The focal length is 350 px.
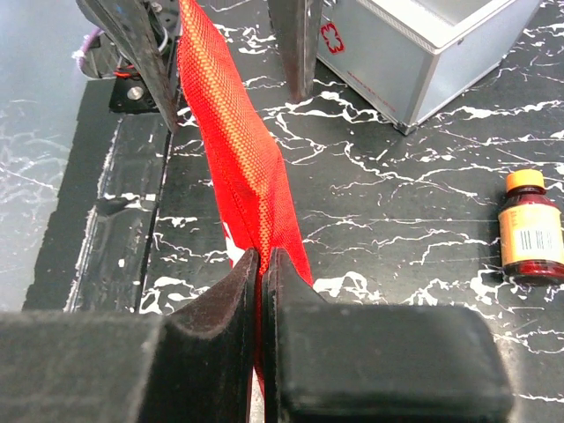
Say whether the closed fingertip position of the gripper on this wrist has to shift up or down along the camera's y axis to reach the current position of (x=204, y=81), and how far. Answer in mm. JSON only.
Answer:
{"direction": "up", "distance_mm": 58}

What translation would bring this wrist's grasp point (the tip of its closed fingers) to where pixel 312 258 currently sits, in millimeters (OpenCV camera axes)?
(37, 25, 183)

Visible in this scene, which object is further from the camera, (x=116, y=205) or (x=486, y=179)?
(x=116, y=205)

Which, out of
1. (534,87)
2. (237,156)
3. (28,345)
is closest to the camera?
(28,345)

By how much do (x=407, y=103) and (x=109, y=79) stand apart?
14.71 inches

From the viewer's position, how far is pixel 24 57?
1.599 feet

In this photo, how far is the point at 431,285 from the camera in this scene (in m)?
0.311

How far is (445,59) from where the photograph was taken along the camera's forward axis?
0.287 metres

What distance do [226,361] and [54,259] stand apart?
0.381 m

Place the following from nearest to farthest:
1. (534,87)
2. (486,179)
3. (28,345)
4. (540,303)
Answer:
1. (28,345)
2. (540,303)
3. (486,179)
4. (534,87)

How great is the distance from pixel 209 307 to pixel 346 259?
10.22 inches

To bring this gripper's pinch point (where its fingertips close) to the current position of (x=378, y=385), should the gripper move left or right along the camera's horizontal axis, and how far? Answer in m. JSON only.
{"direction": "right", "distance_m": 0.016}

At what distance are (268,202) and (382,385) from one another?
3.65 inches

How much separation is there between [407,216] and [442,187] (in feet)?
0.160

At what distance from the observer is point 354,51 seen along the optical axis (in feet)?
1.155

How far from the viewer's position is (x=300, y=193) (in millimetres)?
359

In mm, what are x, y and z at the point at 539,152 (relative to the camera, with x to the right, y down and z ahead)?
(261, -64, 348)

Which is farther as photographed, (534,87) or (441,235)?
(534,87)

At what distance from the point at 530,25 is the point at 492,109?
13.6cm

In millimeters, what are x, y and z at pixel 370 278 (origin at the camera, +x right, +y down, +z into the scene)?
(81, 59, 319)

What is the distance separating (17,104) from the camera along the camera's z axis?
17.87 inches

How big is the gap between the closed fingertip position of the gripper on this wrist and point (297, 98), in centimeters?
7.5

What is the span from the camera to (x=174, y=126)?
5.78 inches

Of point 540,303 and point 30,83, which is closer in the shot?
point 540,303

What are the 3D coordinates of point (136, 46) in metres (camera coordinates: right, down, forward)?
(-0.052, -0.060, 0.122)

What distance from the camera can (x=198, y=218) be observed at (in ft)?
1.183

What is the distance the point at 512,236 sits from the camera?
28.8cm
